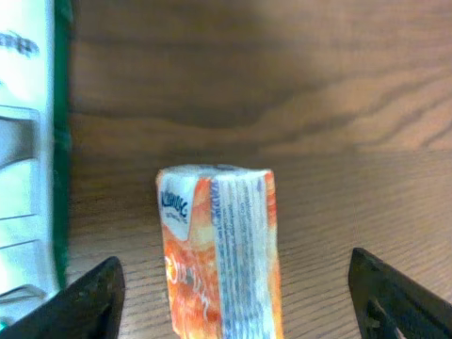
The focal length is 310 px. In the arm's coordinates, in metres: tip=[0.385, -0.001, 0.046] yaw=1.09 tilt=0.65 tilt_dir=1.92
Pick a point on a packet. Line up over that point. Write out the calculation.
Packet: at (217, 202)
Spot straight below the gripper: (178, 247)
Gap right in the image ≈ -0.009 m, ignoring height (the point only appears right of the landing spot because of the viewpoint)
Gap up in the image ≈ 0.026 m
Image right, in the arm's axes = (cos(yaw), sin(yaw)) = (cos(1.09), sin(1.09)) = (0.462, 0.887)
Image up, in the arm's axes = (-sin(yaw), cos(yaw)) = (-0.887, 0.462)
Move = gap right × image right + gap up × image up = -0.009 × (0.462, 0.887) + 0.026 × (-0.887, 0.462) = (-0.027, 0.004) m
New position = tip + move = (0.385, -0.001) + (-0.027, 0.004) = (0.358, 0.003) m
Length of the move = √((-0.027)² + 0.004²) = 0.027 m
Lined up before moving (within 0.02 m)? 0.027 ≥ 0.02, so no
